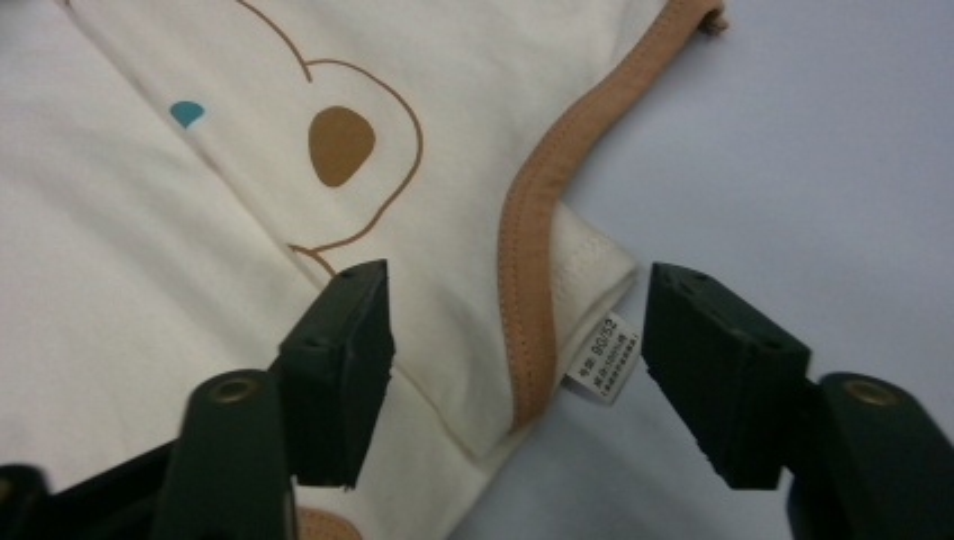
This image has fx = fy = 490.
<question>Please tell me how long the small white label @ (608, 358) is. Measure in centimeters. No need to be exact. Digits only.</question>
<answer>2</answer>
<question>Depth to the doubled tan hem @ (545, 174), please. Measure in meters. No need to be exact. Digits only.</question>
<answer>0.13</answer>
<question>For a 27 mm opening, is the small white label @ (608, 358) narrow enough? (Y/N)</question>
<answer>Y</answer>
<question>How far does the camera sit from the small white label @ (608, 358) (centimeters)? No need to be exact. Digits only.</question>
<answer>12</answer>
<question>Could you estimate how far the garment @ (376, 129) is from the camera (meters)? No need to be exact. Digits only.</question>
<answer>0.15</answer>
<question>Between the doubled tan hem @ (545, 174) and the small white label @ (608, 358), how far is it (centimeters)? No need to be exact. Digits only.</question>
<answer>5</answer>
